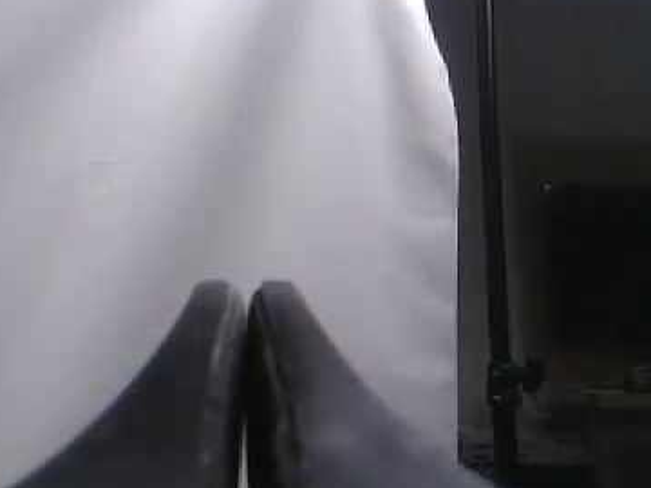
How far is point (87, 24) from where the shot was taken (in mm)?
780

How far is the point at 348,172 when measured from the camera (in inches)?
31.65

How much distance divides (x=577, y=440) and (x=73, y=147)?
12.042 feet

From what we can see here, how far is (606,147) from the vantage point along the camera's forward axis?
4216 millimetres

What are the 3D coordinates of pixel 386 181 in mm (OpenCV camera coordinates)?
(55, -57, 814)

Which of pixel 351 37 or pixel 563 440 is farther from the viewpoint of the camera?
pixel 563 440

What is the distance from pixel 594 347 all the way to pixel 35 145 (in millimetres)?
3688

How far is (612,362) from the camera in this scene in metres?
4.129

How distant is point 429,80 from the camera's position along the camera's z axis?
2.783 feet

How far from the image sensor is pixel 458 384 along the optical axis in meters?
0.805

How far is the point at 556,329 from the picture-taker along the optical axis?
160.88 inches

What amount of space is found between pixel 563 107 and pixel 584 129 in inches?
5.43

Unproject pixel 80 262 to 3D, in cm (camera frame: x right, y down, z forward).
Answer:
(-20.6, 1.7, 74.2)

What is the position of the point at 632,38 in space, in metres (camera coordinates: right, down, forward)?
(1.431, -0.970, 4.301)

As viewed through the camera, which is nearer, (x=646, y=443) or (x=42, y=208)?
(x=42, y=208)

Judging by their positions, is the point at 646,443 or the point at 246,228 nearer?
the point at 246,228

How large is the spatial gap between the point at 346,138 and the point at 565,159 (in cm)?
353.3

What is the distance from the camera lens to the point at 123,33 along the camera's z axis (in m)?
0.785

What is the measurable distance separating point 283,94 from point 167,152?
0.119 m

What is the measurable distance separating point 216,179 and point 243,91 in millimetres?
88

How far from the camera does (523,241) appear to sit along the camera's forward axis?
4.093 meters
